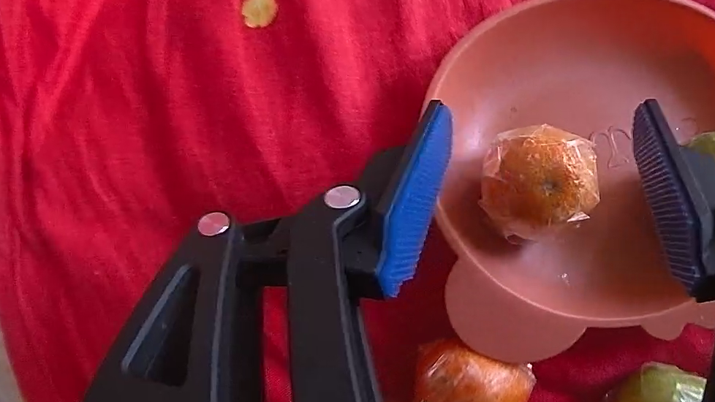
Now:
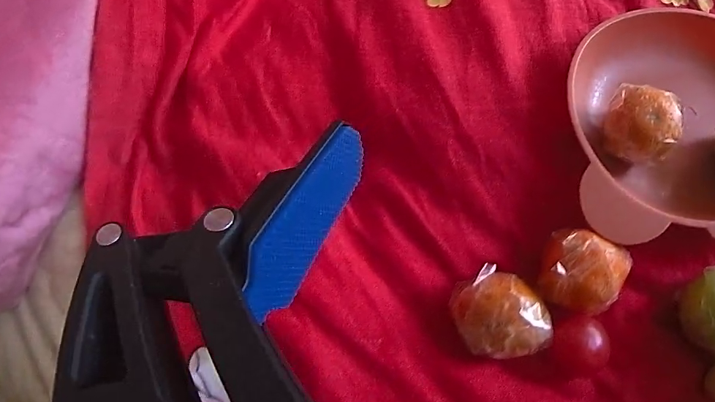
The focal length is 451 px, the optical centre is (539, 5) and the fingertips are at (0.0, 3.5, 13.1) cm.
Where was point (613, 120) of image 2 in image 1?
[488, 191]
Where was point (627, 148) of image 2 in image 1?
[515, 228]
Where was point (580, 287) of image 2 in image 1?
out of view
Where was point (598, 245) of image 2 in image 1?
[477, 375]
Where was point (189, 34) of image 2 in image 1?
[17, 107]
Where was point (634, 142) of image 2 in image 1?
[524, 221]
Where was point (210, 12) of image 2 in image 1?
[36, 73]
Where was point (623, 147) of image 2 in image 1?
[509, 227]
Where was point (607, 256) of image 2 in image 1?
[492, 387]
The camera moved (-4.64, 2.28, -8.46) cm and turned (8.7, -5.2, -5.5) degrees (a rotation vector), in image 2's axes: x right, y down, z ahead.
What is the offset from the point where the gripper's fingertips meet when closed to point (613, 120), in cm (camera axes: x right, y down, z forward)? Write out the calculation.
Match in image 1: (488, 191)
Lens distortion: small
With the camera's turn undone = (488, 191) rotated by (-8.7, 5.2, 5.5) degrees = (505, 271)
Shift in y = 271 - 120 = 151 px
Pixels from centre = 271 - 5 = 266 px
Depth = (focal length · move down - pixels from centre · move ahead) / shift = (451 · 2.28 - 266 · (-8.46)) / 151 = (1028.28 - (-2250.36)) / 151 = 3278.64 / 151 = 21.7 cm
Right of the camera ≈ 3.6 cm
Down from the camera ≈ 5.7 cm
From the fingertips = (right, down, depth) - fingertips = (3.6, 5.7, 21.7) - (0.0, 3.5, 13.1) = (3.6, 2.2, 8.6) cm
Would the fingertips close on that exact spot? no
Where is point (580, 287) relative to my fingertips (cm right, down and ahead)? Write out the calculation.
Match in image 1: out of view, so can't triangulate
Estimated depth ≈ 15.7 cm
Right of the camera ≈ 1.6 cm
Down from the camera ≈ 11.5 cm
From the fingertips = (right, down, depth) - fingertips = (1.6, 11.5, 15.7) - (0.0, 3.5, 13.1) = (1.6, 8.0, 2.6) cm
Would the fingertips close on that exact spot? no
